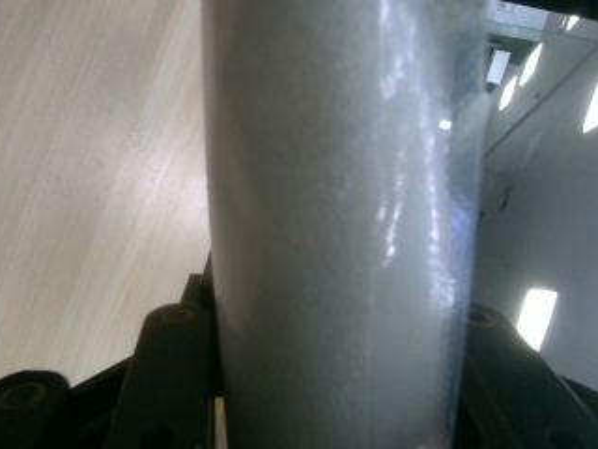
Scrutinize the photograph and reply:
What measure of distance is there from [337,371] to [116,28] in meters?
0.209

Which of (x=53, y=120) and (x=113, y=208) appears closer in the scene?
(x=53, y=120)

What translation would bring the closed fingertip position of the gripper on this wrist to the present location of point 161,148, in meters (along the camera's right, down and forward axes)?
(-0.095, -0.059, 0.163)

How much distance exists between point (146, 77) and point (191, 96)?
6.0cm

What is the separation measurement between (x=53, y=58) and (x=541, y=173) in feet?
12.416

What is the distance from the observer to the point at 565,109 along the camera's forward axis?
3.351 m

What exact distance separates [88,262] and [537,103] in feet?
13.599

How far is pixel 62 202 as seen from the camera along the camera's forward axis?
19.9 cm

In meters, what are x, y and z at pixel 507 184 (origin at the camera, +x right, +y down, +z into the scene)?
(1.778, -0.345, 3.637)

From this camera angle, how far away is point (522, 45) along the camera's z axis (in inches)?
150.16

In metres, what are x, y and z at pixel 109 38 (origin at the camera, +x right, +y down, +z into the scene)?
(-0.095, -0.093, 0.195)

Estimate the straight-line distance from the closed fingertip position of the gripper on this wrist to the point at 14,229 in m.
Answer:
0.143

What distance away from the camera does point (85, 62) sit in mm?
184

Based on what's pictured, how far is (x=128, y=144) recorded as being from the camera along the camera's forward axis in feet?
0.776

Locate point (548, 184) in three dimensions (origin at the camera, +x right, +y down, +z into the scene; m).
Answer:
(1.891, -0.307, 3.251)

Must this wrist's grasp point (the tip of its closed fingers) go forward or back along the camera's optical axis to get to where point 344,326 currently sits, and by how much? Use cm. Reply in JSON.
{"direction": "back", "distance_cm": 5.4}

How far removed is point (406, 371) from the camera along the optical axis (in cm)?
6.2

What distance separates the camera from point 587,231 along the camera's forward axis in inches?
111.12

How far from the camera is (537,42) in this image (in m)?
3.752

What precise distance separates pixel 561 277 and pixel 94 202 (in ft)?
10.698

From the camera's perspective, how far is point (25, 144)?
166mm

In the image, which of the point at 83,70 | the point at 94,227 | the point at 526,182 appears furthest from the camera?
the point at 526,182

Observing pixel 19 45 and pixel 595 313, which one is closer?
pixel 19 45

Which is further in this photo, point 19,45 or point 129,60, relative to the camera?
point 129,60

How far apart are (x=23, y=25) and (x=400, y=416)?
0.604 ft

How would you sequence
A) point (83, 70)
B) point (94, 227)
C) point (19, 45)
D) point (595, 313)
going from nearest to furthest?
1. point (19, 45)
2. point (83, 70)
3. point (94, 227)
4. point (595, 313)

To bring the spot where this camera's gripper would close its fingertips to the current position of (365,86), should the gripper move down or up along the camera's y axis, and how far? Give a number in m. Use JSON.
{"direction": "up", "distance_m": 0.025}
